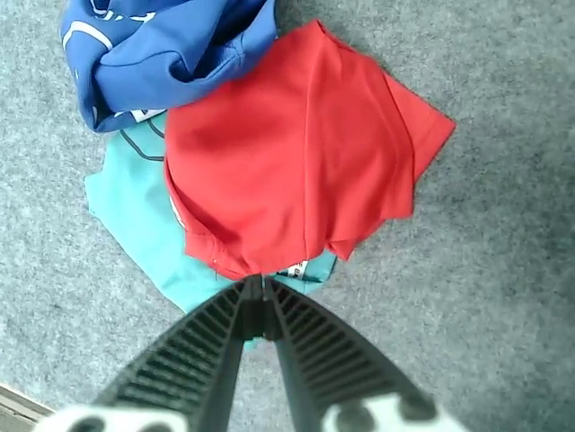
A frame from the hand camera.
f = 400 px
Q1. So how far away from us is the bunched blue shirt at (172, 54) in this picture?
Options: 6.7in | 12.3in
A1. 6.7in

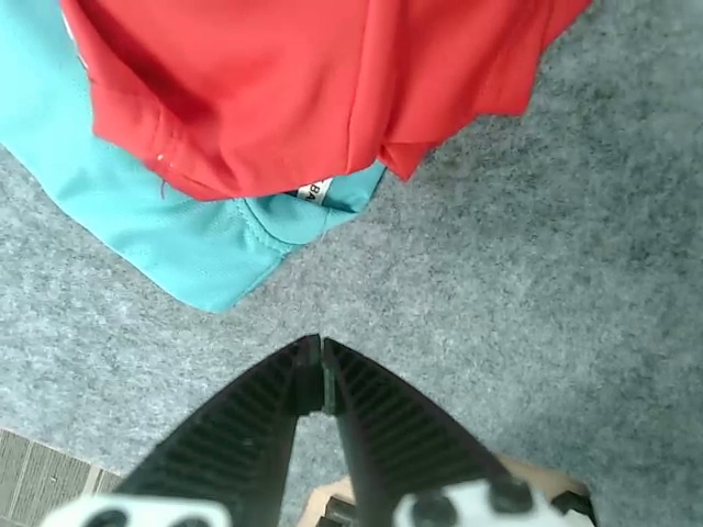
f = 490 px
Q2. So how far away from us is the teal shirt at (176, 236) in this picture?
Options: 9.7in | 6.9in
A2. 6.9in

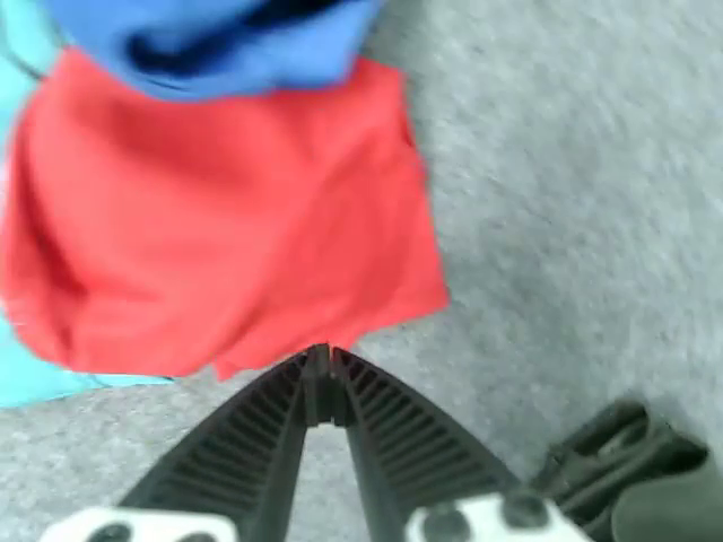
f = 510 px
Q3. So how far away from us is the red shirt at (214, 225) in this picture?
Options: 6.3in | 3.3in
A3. 6.3in

